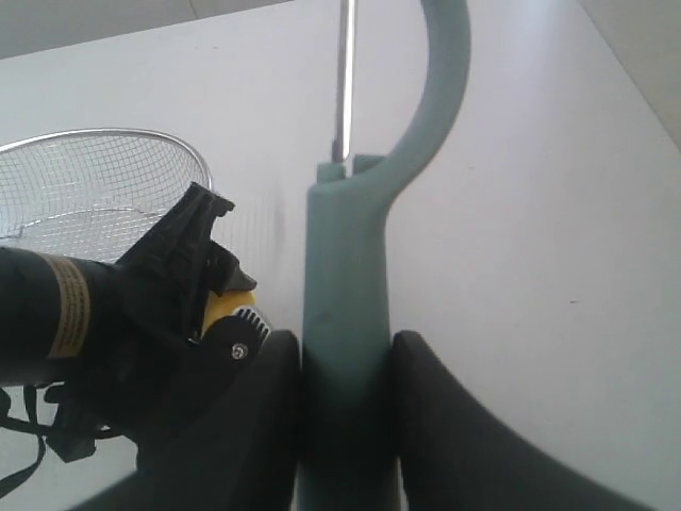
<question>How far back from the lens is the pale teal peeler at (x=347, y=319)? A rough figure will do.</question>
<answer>10 centimetres.</answer>
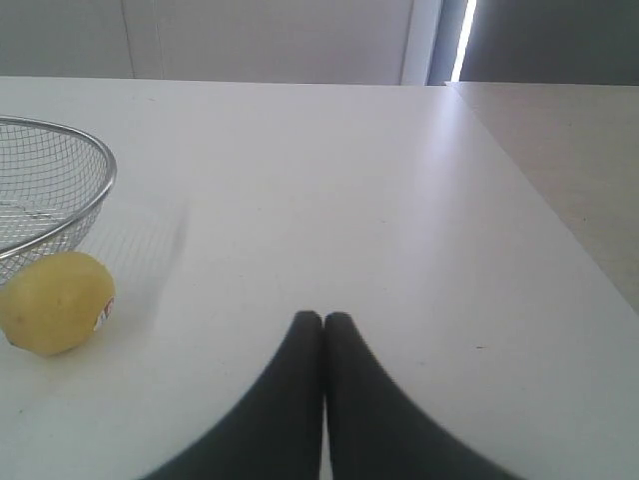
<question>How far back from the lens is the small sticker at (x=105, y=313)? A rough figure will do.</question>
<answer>32 centimetres.</answer>
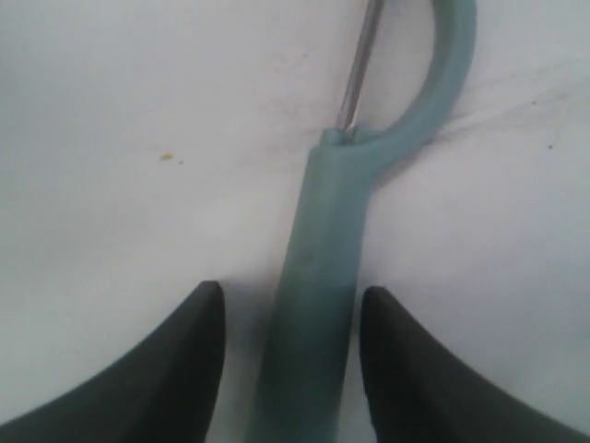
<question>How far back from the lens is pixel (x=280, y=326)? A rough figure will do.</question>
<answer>12 centimetres.</answer>
